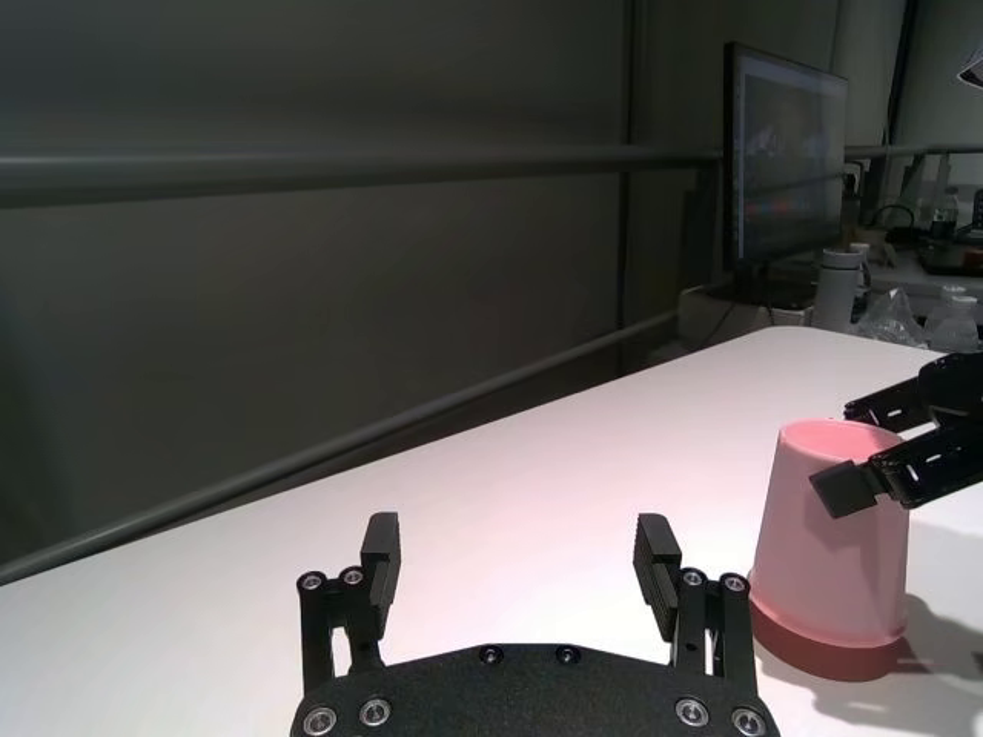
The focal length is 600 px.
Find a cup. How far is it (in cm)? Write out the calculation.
Pixel: (830, 530)
Edges: (826, 675), (831, 421)
Apparent size = sqrt((831 - 826)**2 + (675 - 421)**2) = 254 px
Physical size ~ 11.3 cm
Depth = focal length * physical size / apparent size = 600 * 11.3 / 254 = 26.7 cm
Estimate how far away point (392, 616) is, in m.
0.314
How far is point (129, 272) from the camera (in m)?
0.726
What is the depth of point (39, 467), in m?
0.704
